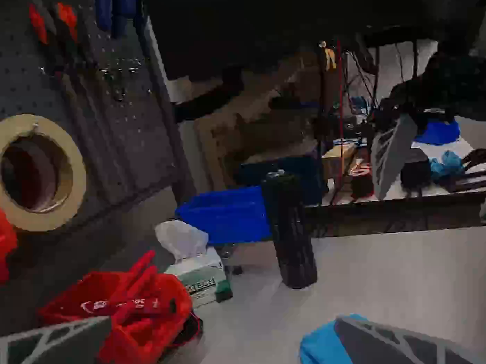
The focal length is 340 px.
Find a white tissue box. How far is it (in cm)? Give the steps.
Pixel: (201, 273)
Endpoints: (189, 257), (209, 302)
Size in pixels = sqrt((209 - 189)^2 + (302 - 257)^2) = 49 px
Physical size: about 9.0 cm
Distance = focal length * physical size / size in pixels = 340 * 9.0 / 49 = 62.4 cm
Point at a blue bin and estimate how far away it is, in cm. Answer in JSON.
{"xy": [229, 216], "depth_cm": 62.2}
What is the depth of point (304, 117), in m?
1.192
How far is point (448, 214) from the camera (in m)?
0.782
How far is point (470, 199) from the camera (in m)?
0.742
